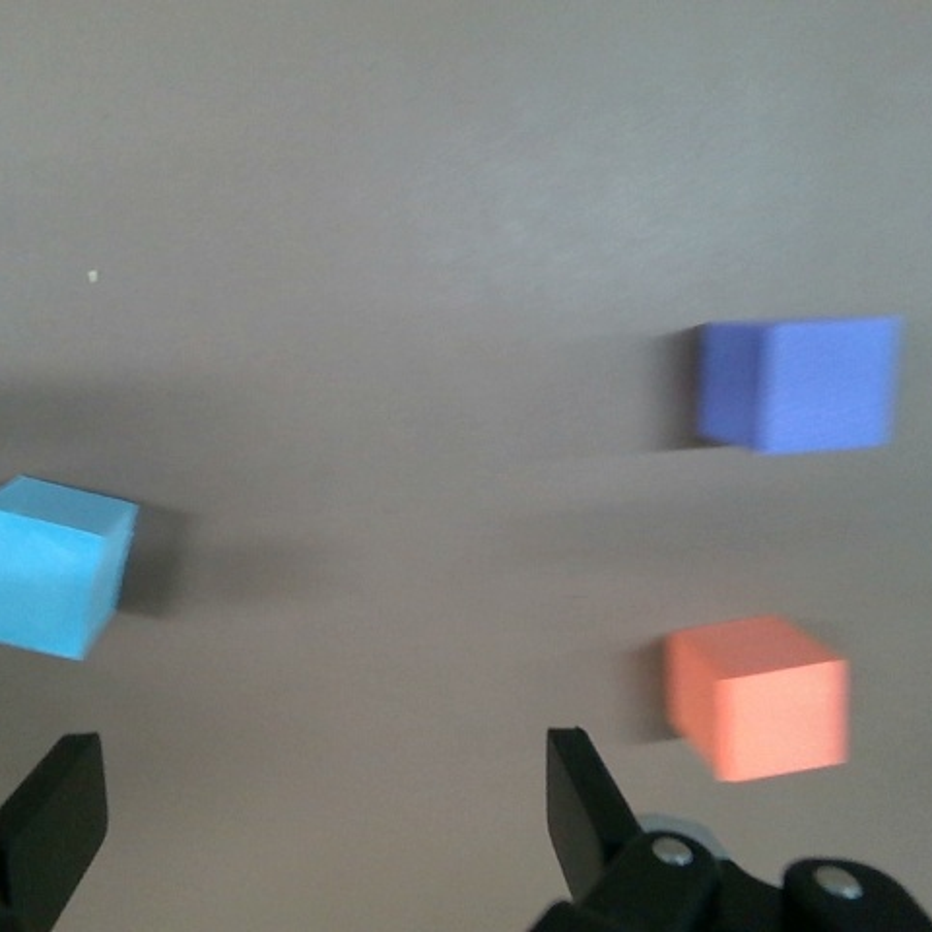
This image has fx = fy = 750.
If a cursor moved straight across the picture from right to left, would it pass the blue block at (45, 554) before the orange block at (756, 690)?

no

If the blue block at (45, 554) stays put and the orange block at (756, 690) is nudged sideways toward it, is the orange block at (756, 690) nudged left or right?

left

